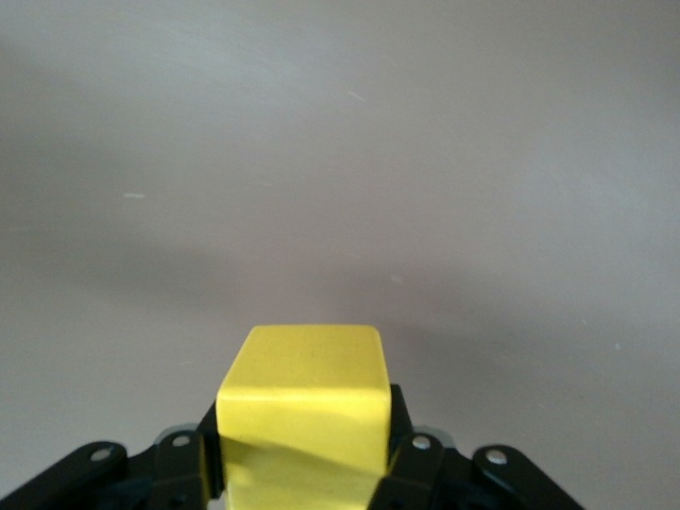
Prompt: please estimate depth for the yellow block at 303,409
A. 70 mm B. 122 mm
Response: B

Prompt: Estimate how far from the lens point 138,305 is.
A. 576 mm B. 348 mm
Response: B

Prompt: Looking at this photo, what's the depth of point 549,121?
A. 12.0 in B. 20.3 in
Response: A

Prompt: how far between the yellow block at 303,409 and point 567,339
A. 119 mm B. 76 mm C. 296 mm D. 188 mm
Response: C

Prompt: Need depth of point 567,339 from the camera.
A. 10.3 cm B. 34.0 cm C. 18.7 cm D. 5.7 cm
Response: B

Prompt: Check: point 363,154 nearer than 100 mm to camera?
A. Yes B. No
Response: B

